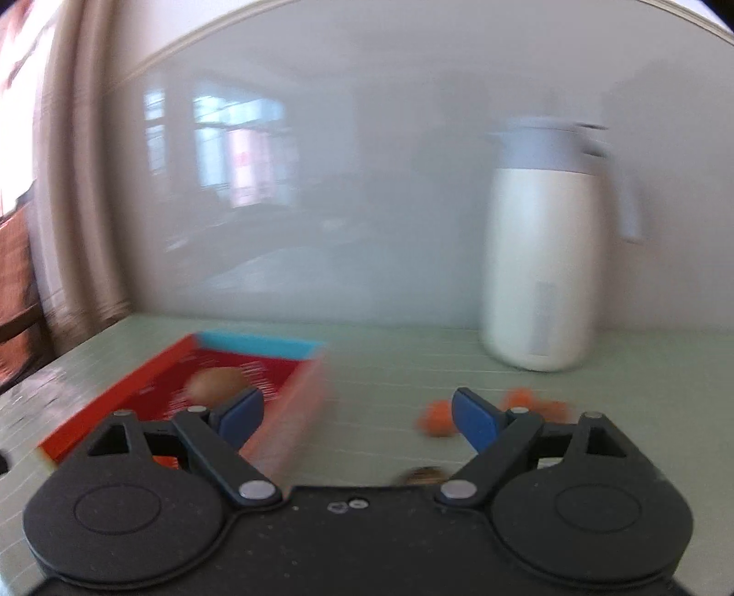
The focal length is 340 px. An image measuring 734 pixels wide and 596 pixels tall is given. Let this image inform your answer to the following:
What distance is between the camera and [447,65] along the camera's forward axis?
0.347 meters

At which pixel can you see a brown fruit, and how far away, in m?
(425, 476), 0.193 m

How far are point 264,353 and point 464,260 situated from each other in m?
0.278

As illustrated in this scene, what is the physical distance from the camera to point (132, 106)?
494 mm

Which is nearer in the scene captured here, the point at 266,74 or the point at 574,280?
the point at 574,280

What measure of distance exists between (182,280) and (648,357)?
760 mm

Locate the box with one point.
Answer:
(115, 404)

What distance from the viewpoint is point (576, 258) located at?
27.9 centimetres

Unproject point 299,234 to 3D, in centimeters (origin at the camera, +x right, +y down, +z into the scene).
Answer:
(-9.1, -11.6, 49.1)

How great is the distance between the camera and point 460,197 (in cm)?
40.8

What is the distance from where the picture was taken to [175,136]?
492 mm

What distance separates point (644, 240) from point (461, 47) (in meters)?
0.356

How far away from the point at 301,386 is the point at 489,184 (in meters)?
0.331

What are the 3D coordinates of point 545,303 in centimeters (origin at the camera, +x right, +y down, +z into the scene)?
(17.8, -0.9, 29.7)

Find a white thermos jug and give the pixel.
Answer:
(544, 247)

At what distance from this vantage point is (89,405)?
21.7cm

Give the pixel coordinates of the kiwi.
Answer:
[216, 384]

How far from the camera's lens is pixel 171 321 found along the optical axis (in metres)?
0.550

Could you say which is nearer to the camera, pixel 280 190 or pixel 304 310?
pixel 280 190

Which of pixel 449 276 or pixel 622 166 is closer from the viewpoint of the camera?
pixel 622 166

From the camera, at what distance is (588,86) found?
0.297 meters
